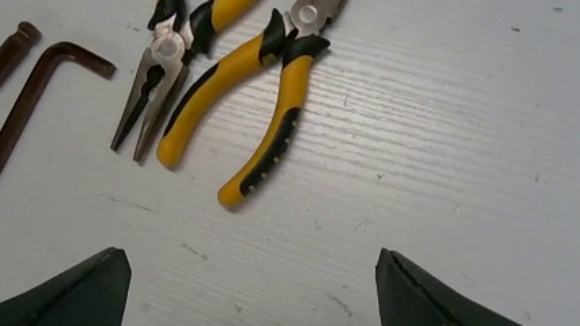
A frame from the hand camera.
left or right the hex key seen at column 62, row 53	left
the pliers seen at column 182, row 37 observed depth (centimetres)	27.3
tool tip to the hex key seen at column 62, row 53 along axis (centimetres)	16.3
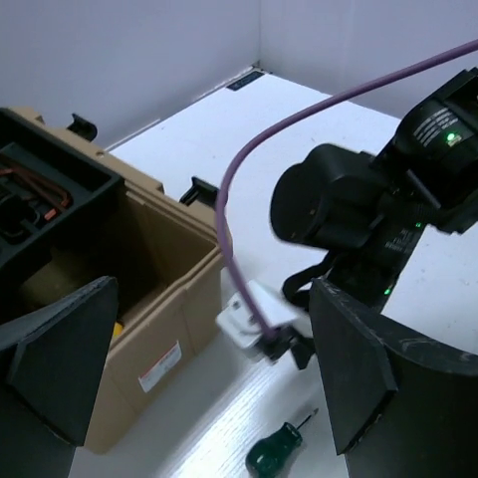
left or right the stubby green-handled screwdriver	right
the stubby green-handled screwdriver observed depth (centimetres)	37.0
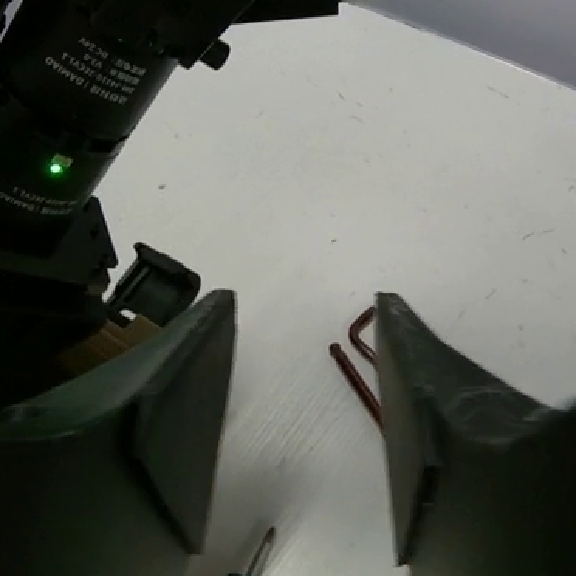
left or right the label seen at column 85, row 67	left
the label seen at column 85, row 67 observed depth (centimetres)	20.9
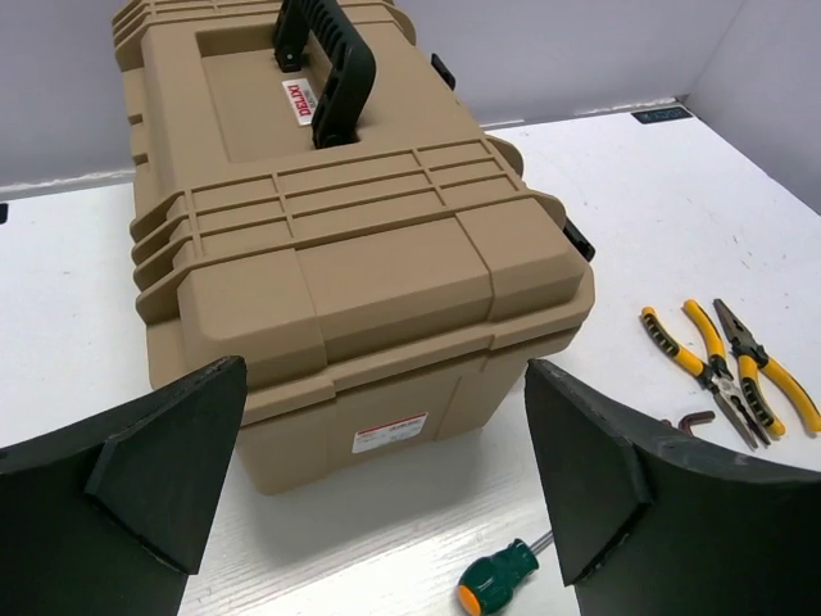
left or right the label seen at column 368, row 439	left
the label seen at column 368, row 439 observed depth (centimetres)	34.8
